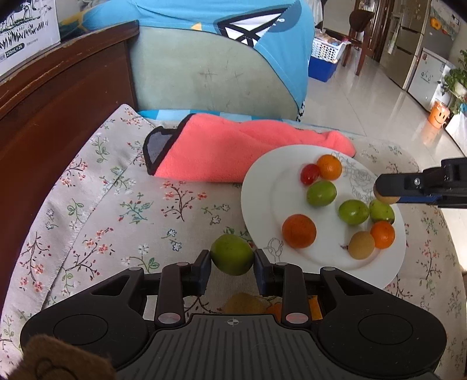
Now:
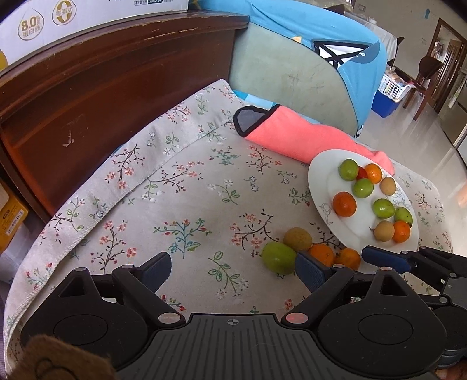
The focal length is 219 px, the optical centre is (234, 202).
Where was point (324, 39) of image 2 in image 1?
[228, 16]
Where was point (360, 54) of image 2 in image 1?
[278, 21]
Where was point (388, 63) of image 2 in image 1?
[317, 26]
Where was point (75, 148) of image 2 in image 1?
out of view
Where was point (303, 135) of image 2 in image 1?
[227, 147]
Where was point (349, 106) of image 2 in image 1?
[281, 87]
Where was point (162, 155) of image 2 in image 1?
[68, 232]
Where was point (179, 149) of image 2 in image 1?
[86, 216]
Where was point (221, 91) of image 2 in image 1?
[124, 120]
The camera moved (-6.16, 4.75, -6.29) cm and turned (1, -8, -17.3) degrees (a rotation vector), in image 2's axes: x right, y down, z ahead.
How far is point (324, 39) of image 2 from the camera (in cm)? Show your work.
Match in image 1: (228, 16)
Lens distortion: too large to triangulate
Estimated depth ~ 29.9 cm
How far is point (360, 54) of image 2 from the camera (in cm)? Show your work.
Match in image 1: (278, 21)
Lens distortion: too large to triangulate
Estimated depth ~ 28.7 cm
